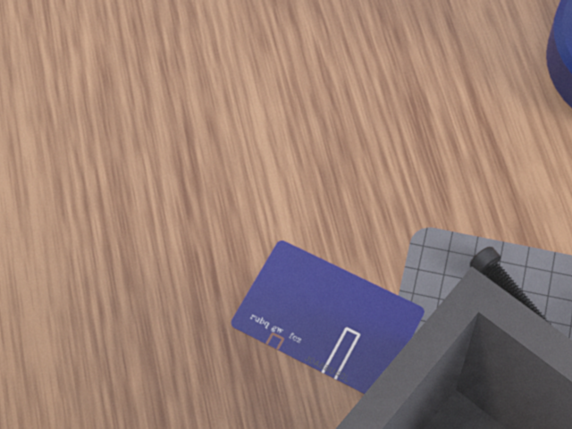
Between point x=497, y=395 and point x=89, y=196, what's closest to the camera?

point x=497, y=395

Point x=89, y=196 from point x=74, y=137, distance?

3.8 centimetres

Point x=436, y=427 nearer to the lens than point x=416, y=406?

no

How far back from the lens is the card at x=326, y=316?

55.0 centimetres

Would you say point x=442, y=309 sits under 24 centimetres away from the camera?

no

